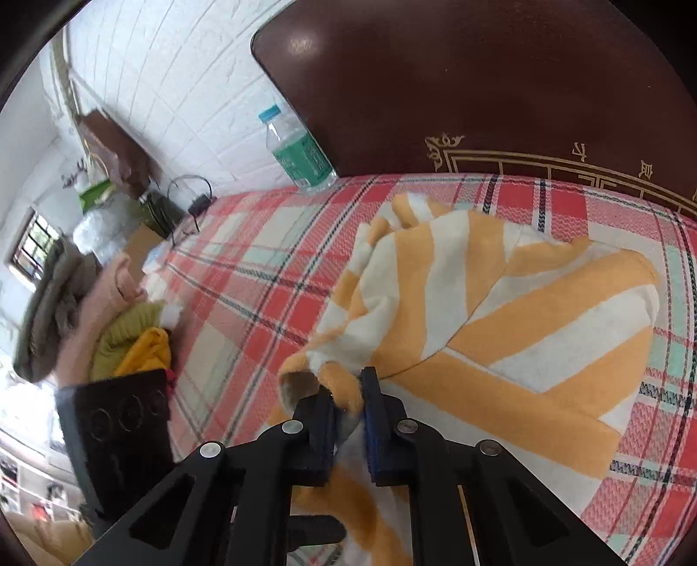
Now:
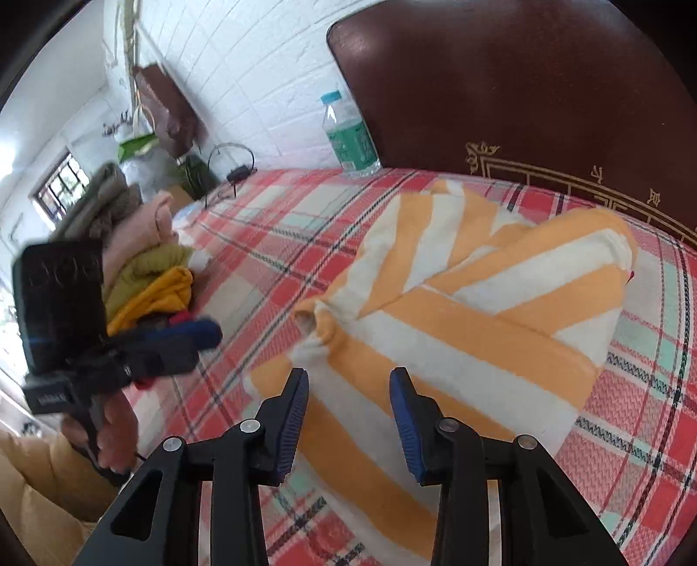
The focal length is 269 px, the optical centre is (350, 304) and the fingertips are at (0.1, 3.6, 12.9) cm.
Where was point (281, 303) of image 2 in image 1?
[256, 358]
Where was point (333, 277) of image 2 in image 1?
[307, 327]
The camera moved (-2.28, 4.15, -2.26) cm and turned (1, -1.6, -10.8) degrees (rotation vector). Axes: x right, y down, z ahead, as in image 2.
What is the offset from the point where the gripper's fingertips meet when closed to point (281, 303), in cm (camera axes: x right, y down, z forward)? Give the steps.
In image 1: (256, 358)
Lens distortion: small
Without the rotation = (256, 358) rotated by (-1, 1.6, 10.8) degrees = (255, 345)
Parallax in y = 345 - 303 = 42 px
Pixels from centre = 345 - 304 = 41 px
Depth = (focal length * move down - pixels from centre * move ahead) / parallax = (269 * 4.15 - 41 * (-2.26)) / 42 = (1116.35 - (-92.66)) / 42 = 1209.01 / 42 = 28.8 cm
Right of the camera ≈ -7.6 cm
Down from the camera ≈ -0.1 cm
From the fingertips = (right, down, depth) - fingertips = (-7.6, -0.1, 28.8) - (0.1, 3.6, 12.9) = (-7.7, -3.7, 15.9) cm
Between the fingers? no
